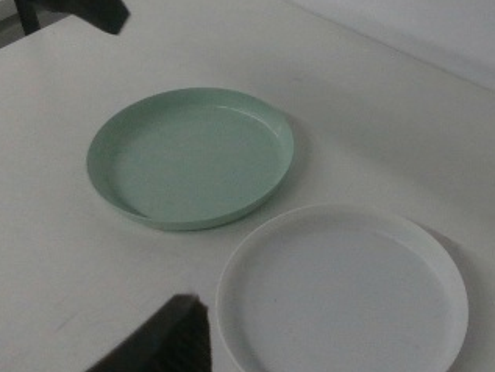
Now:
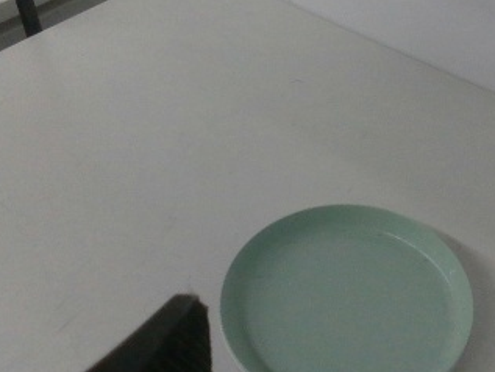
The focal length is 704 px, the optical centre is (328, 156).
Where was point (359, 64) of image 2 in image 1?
[358, 64]
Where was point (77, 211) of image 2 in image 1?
[75, 210]
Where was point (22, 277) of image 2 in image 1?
[21, 276]
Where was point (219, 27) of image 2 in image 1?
[217, 26]
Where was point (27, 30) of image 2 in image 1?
[25, 28]
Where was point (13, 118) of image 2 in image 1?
[11, 116]
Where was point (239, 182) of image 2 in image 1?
[237, 181]
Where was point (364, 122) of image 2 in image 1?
[362, 122]
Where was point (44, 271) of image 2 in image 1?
[43, 270]
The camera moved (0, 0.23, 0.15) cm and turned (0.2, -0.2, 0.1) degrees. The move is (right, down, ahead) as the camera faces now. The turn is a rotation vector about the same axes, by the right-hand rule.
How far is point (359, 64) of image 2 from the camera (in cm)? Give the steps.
In image 1: (358, 64)
Lens distortion: small
With the camera's turn undone = (358, 64) rotated by (-0.2, 0.2, -0.1) degrees = (360, 66)
Parallax in y = 66 - 64 = 2 px, too small to triangulate
Depth by eye: about 77.9 cm
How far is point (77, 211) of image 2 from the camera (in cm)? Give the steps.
In image 1: (75, 210)
Lens distortion: small
With the camera's turn undone = (75, 210) rotated by (-0.2, 0.2, -0.1) degrees = (78, 213)
Parallax in y = 213 - 211 = 2 px, too small to triangulate
Depth by eye: about 61.3 cm
